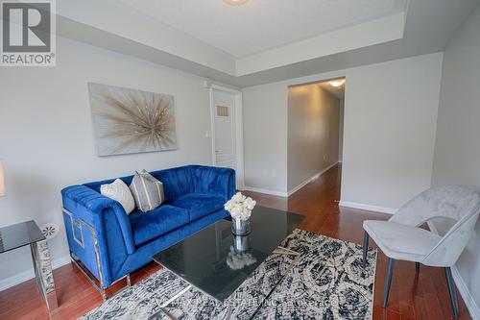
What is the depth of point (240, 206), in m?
1.59
